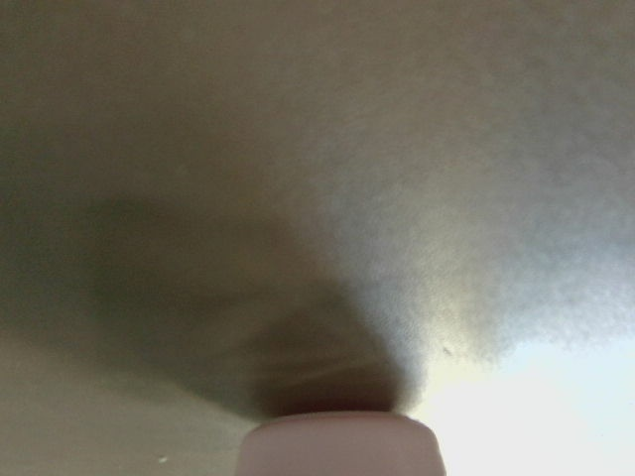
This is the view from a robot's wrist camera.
Q: How far off is the spot at x=90, y=71 from whoever took this picture in centimeters? Leave out the unit.
A: 4.6
Q: How far off is the spot at x=251, y=362 from whoever took this picture in centimeters? Leave out the unit.
A: 10.6
Q: How far off is the spot at x=565, y=254 from whoever took this picture in centimeters? Leave out the unit.
A: 7.3
Q: How far off is the spot at x=320, y=199 from whoever took this picture in centimeters? Leave out the unit.
A: 6.1
Q: How far off is the spot at x=324, y=332 from whoever took this picture in centimeters? Leave out the unit.
A: 9.4
Q: How far off is the spot at x=168, y=27 from whoever took this picture in centimeters? Leave out the unit.
A: 4.2
